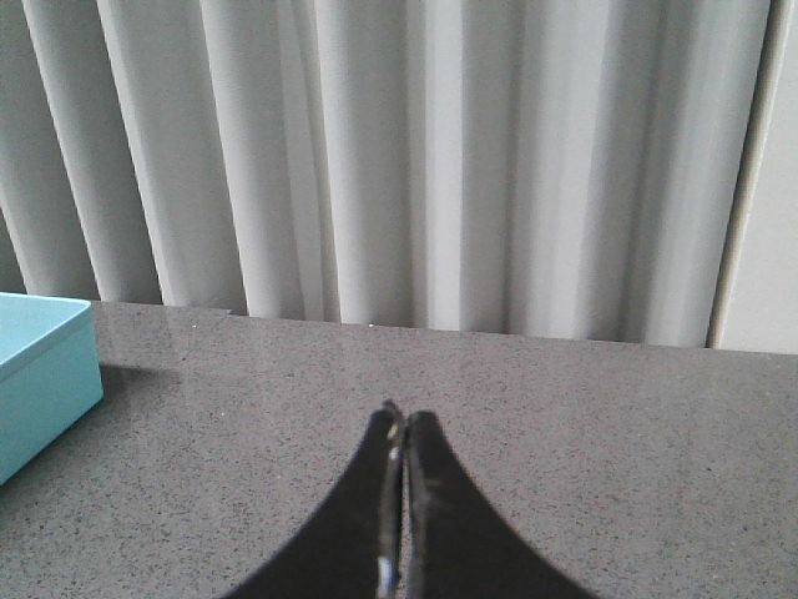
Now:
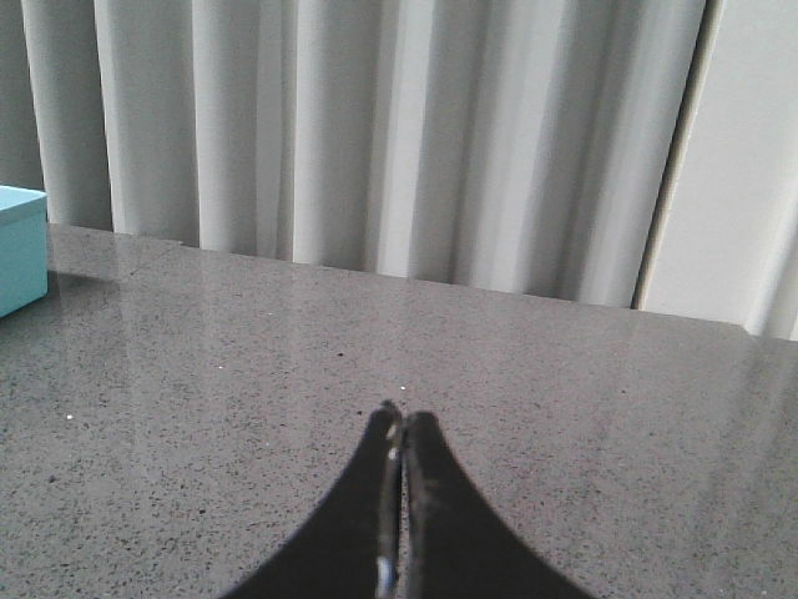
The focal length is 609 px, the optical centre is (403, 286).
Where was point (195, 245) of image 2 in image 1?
[243, 312]
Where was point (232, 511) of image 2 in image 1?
out of view
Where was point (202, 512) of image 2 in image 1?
out of view
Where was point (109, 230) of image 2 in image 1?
[158, 304]
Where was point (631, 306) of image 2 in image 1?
[705, 345]
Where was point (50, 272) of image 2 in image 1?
[105, 369]
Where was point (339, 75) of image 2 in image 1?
[370, 133]
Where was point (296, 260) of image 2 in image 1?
[344, 320]
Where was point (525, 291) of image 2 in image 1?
[587, 336]
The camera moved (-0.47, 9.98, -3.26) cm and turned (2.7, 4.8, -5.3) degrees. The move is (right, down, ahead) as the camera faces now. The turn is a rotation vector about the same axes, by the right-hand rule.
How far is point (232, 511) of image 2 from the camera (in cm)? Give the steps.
In image 1: out of view, so can't triangulate
Estimated depth ~ 37.0 cm
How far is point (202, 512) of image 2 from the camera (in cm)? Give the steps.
In image 1: out of view, so can't triangulate
Estimated depth ~ 36.8 cm
